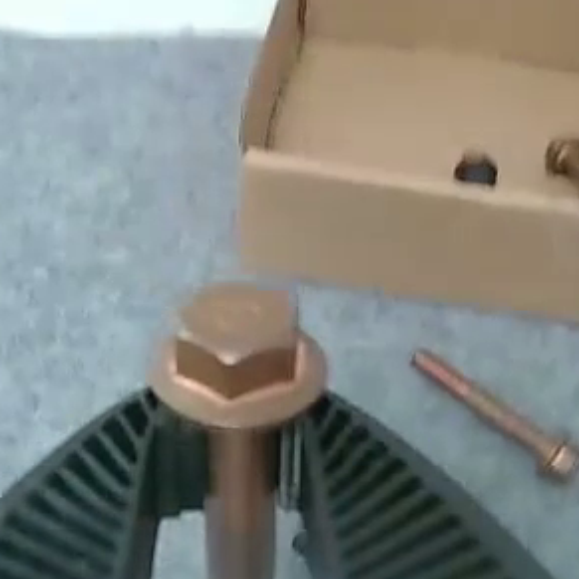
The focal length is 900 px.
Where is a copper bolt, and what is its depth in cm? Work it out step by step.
Position in the image: (556, 452)
Endpoints: (418, 371), (575, 470)
Span in pixels = √((575 - 418)² + (470 - 371)²) = 186 px
Actual span ≈ 7.0 cm
Distance = focal length × actual span / span in pixels = 900 × 7.0 / 186 = 33.9 cm
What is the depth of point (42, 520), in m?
0.098
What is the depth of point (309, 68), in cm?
49.5
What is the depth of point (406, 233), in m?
0.365
